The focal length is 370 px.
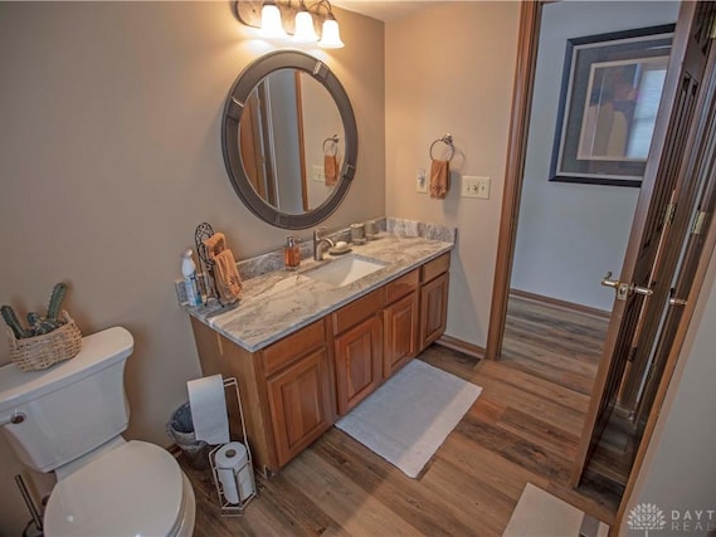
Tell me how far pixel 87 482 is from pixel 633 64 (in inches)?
143

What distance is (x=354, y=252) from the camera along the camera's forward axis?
7.59 ft

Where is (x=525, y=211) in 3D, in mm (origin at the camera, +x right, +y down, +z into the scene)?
(1472, -497, 3204)

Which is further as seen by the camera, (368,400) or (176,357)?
(368,400)

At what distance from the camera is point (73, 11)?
124 centimetres

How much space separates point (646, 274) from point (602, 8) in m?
2.09

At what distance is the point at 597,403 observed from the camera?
1.46 metres

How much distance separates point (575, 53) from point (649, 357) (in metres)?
2.14

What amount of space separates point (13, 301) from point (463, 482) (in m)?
1.93

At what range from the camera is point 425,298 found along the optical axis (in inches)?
93.3

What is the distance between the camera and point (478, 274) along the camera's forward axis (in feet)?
7.99

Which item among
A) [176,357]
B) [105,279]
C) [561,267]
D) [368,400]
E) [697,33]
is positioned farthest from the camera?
[561,267]

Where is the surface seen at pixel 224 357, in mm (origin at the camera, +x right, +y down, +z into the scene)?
(-587, 394, 1639)

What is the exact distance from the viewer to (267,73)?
180 cm

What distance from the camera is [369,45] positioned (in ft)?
7.51

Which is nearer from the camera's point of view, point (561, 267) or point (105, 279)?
point (105, 279)

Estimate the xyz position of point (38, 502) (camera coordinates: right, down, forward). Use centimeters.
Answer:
(-124, 91, 146)

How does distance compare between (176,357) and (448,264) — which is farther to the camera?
(448,264)

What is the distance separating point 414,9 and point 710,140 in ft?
5.31

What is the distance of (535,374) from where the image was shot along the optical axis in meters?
2.40

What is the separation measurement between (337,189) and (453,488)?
173 centimetres

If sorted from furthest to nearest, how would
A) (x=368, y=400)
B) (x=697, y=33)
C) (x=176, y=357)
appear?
1. (x=368, y=400)
2. (x=176, y=357)
3. (x=697, y=33)

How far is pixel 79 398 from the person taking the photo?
4.28ft
